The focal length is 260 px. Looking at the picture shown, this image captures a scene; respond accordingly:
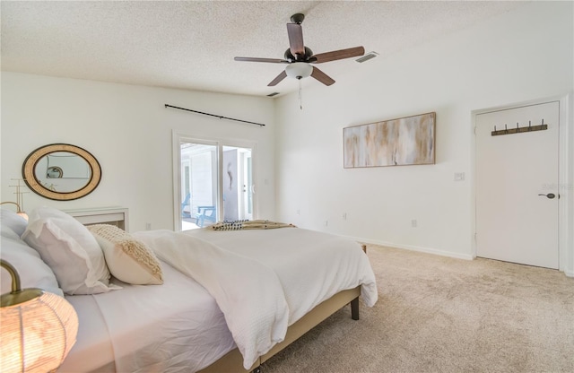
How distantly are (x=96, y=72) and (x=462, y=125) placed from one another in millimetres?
5109

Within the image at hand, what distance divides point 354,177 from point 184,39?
11.1 feet

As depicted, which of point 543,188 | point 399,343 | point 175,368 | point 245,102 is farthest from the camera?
point 245,102

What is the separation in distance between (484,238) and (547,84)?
2006 millimetres

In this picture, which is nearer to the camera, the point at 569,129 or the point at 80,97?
the point at 569,129

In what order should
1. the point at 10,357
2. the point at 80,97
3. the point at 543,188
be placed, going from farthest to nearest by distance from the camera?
the point at 80,97, the point at 543,188, the point at 10,357

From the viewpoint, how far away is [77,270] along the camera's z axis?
1177 mm

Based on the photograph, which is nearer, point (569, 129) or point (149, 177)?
point (569, 129)

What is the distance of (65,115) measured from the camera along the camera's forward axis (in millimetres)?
3592

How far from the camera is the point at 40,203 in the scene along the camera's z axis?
343 centimetres

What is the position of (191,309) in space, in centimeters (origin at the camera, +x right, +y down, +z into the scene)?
(-43, 55, 115)

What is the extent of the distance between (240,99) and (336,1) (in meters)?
3.20

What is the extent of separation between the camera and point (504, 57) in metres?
3.21

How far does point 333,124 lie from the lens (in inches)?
198

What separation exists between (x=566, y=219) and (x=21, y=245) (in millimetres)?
4733

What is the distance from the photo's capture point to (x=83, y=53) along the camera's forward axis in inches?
118

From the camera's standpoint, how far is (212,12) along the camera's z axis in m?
2.57

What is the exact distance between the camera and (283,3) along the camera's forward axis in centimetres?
256

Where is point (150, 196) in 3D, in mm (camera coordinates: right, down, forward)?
(-2323, 175, 4344)

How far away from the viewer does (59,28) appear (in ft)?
8.25

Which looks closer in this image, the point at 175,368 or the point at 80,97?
the point at 175,368

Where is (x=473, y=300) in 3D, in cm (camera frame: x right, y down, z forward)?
(170, 104, 232)

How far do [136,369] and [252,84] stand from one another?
15.0 ft
